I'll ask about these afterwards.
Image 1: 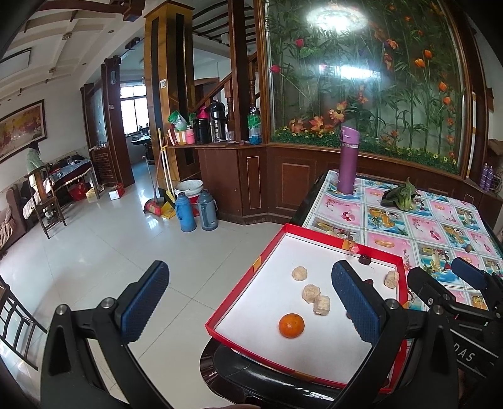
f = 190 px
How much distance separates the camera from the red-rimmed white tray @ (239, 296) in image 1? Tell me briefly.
Its depth is about 0.265 m.
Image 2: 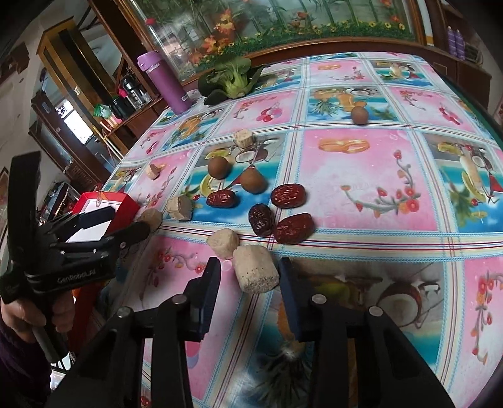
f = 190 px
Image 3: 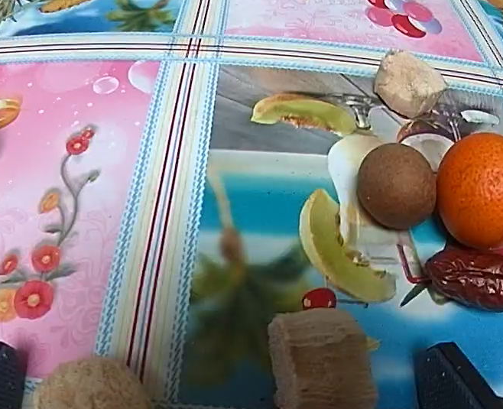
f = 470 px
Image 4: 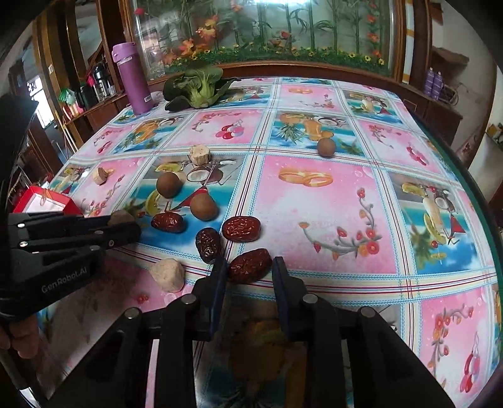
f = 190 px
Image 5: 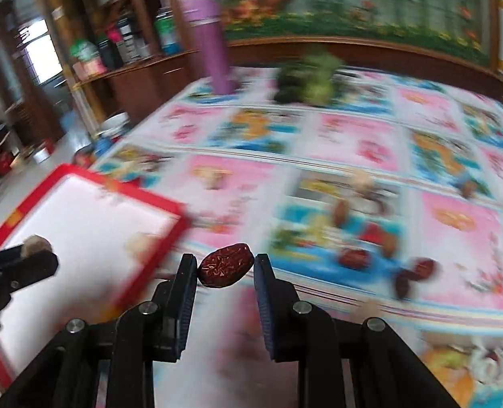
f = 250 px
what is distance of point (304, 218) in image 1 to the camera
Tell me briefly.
Point (304, 218) in image 1 sits about 0.460 m away.
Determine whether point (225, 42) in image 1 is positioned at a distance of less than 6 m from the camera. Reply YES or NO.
YES.
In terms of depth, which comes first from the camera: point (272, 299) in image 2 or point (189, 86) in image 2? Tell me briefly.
Going with point (272, 299) in image 2.
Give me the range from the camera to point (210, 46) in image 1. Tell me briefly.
It's roughly 3.166 m from the lens.
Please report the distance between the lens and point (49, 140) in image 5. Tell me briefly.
Its depth is about 2.463 m.
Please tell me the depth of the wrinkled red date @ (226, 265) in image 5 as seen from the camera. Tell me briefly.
Estimated at 0.118 m.
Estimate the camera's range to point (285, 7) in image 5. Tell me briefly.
I'd estimate 0.975 m.
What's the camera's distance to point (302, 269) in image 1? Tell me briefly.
The depth is 0.293 m.
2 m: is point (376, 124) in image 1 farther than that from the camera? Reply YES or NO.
NO.
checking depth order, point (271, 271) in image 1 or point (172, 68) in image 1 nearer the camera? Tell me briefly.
Point (271, 271) in image 1, by the look of it.
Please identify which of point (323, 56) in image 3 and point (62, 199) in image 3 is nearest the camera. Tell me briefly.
That's point (62, 199) in image 3.
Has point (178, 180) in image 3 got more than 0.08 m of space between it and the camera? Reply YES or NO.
YES.
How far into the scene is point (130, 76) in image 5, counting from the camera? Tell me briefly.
Estimated at 1.276 m.
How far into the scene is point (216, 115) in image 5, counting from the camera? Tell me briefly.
Maybe 0.413 m.
